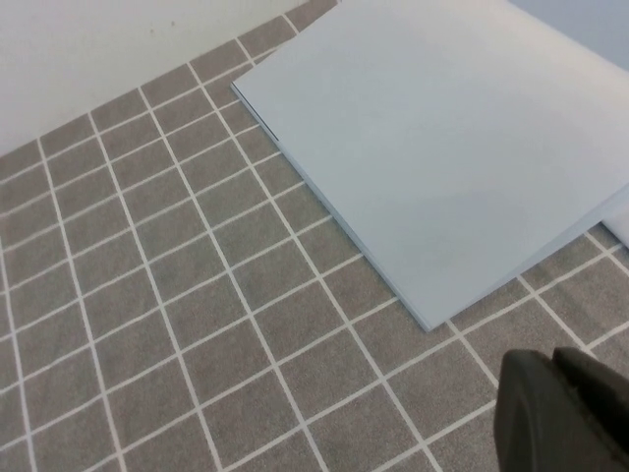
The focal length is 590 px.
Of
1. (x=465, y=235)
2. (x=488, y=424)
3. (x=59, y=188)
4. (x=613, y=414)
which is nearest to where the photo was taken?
(x=613, y=414)

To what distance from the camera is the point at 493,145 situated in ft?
1.328

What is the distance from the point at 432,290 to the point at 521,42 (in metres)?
0.222

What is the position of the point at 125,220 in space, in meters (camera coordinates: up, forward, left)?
(0.022, 0.447, 0.139)

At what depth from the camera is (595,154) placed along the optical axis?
37.9 cm

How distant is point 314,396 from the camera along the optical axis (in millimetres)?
332

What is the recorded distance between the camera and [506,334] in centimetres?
33.1

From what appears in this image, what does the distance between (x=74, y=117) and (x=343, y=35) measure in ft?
0.811

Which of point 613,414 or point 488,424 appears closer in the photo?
point 613,414

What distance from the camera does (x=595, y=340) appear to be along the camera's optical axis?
319mm

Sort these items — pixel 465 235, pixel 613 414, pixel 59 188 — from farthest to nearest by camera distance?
1. pixel 59 188
2. pixel 465 235
3. pixel 613 414

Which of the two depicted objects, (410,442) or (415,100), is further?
(415,100)

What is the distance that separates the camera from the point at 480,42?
459 mm

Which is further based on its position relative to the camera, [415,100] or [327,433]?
[415,100]

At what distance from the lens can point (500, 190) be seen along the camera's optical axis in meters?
0.384

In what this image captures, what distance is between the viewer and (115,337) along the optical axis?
1.260 feet

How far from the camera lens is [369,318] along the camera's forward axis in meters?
0.355

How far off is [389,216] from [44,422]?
24.7 cm

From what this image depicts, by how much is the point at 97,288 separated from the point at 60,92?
200 millimetres

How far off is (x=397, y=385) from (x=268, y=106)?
0.262 metres

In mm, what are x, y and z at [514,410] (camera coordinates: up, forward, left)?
(-28, 103, -35)

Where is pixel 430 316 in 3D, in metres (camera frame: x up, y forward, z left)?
(-0.038, 0.345, -0.069)

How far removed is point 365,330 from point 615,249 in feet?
0.501
